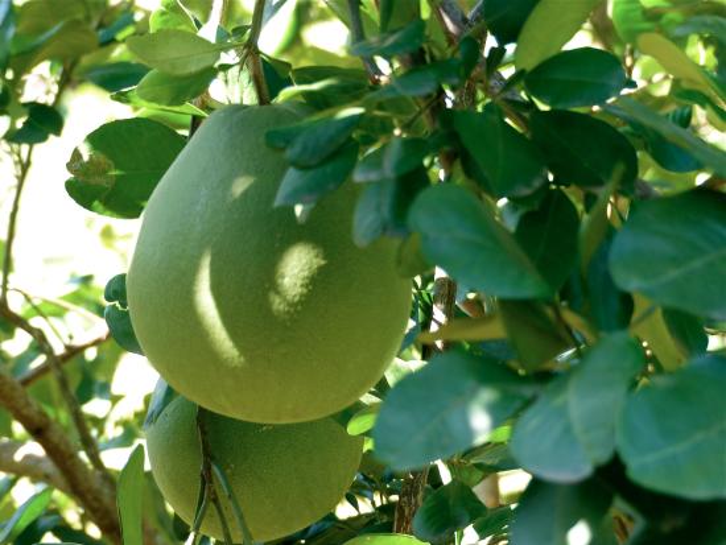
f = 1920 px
Ranking the large green pomelo near (259, 283) and the green leaf near (446, 409) by distance from the camera, which comes out farther?
(A) the green leaf
(B) the large green pomelo
Answer: B
depth check: the surface at (584, 374) beyond the surface at (260, 293)?
(A) Yes
(B) No
Answer: B
Report the depth value at the surface at (665, 440).
(A) 38.2 cm
(B) 81.7 cm
Answer: B
How far does the surface at (251, 367) lie from the point of view of this shot?
(A) 50.7 cm
(B) 111.1 cm
Answer: B
Compute the norm of the vector from the green leaf near (446, 409) to the surface at (260, 293).
(A) 125.2 cm
(B) 26.4 cm
(C) 44.4 cm
(D) 74.6 cm
Answer: B
